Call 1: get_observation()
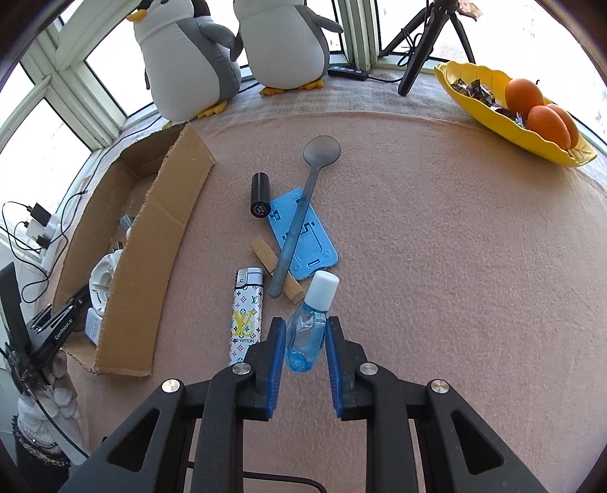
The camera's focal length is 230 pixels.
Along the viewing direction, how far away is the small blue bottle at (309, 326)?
0.115 metres
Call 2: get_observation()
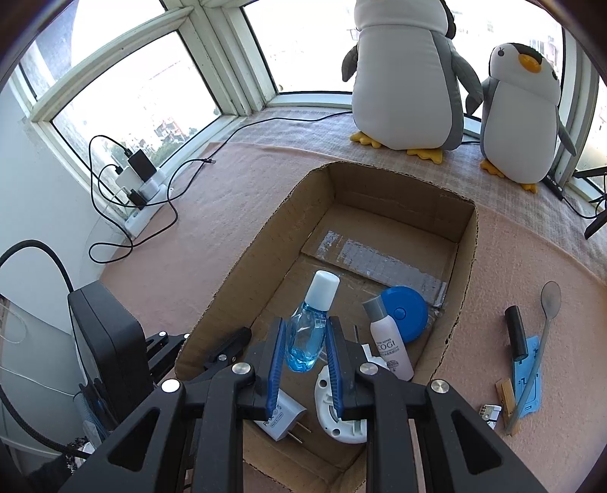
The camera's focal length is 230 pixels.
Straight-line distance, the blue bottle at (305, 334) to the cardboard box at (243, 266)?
0.105 metres
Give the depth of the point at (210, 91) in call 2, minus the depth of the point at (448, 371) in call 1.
0.330 metres
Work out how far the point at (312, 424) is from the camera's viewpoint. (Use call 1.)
0.130 metres
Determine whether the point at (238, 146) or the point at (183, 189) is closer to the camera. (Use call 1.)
the point at (183, 189)
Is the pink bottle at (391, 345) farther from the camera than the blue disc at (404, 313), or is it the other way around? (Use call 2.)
the blue disc
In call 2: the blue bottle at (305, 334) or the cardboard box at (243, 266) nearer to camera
the blue bottle
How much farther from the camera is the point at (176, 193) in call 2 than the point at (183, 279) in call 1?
0.218 metres
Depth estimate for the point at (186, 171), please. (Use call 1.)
0.200 metres
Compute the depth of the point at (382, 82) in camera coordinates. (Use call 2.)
0.230 metres
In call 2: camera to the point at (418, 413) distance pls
0.063 metres
